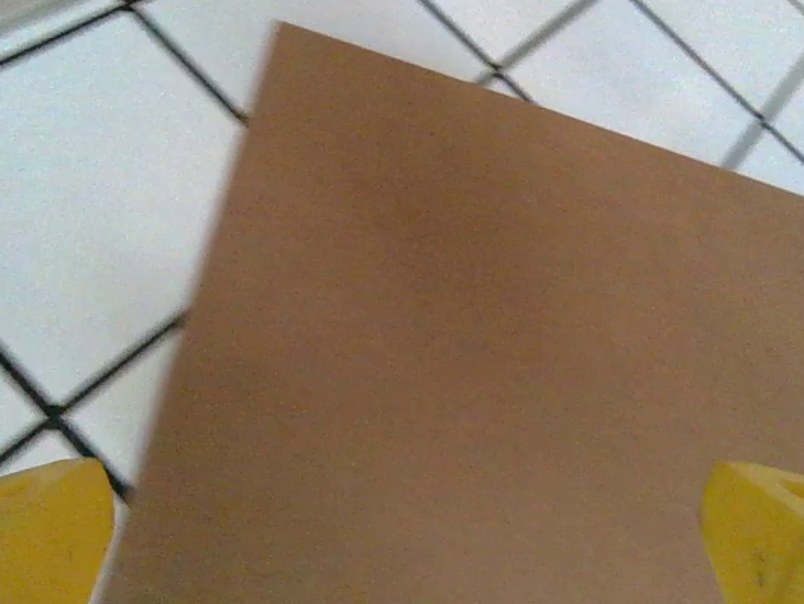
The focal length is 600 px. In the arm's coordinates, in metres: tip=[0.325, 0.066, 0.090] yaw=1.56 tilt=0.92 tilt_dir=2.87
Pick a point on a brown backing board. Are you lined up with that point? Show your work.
Brown backing board: at (489, 322)
Spot straight below the gripper: (310, 508)
Gap right in the image ~ 0.055 m
Gap up in the image ~ 0.060 m
Image right, in the arm's axes = (cos(yaw), sin(yaw)) = (cos(1.56), sin(1.56)) = (0.011, 1.000)
Image up, in the arm's axes = (-sin(yaw), cos(yaw)) = (-1.000, 0.011)
Move = gap right * image right + gap up * image up = 0.055 * (0.011, 1.000) + 0.060 * (-1.000, 0.011) = (-0.059, 0.056) m
Target = tip + move = (0.325, 0.066) + (-0.059, 0.056) = (0.266, 0.122) m
Distance to move = sqrt((-0.059)**2 + 0.056**2) = 0.081 m
Lined up (within 0.02 m)? 0.081 >= 0.02, so no
